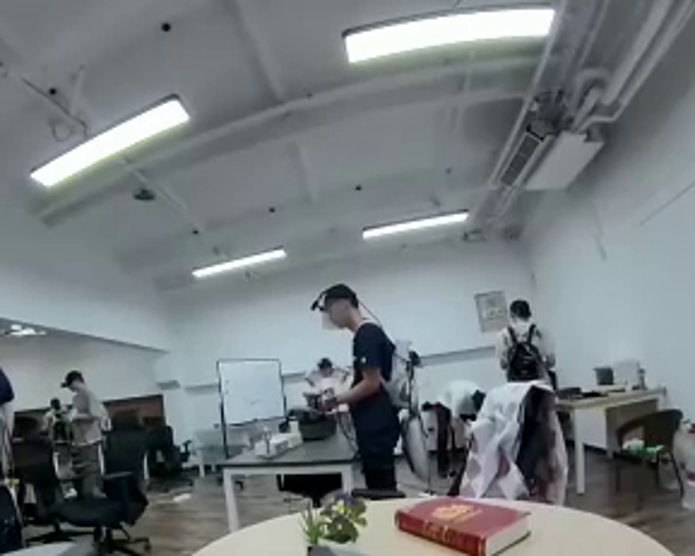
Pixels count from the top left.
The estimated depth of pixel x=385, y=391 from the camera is 2.088 meters.
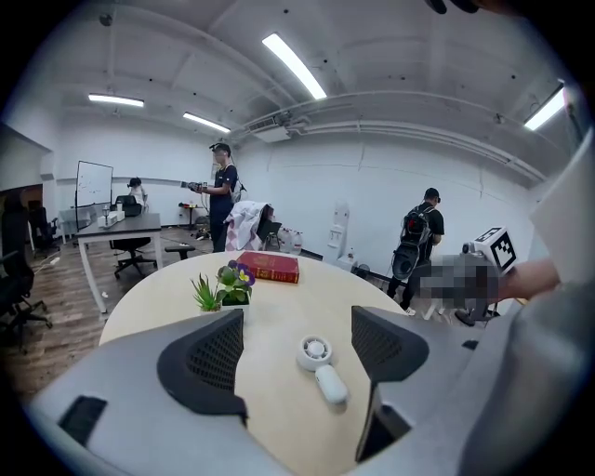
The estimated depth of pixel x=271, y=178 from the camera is 3.766 meters.
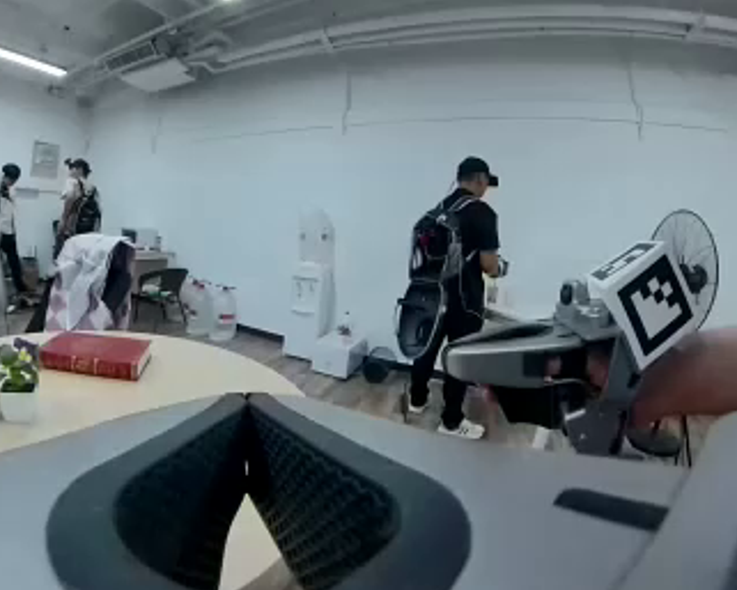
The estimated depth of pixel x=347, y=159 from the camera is 3.003 meters.
